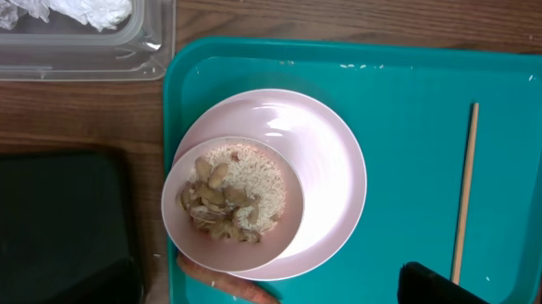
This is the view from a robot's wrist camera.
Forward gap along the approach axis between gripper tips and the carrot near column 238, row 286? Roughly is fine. 6 in
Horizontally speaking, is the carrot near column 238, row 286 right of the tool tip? No
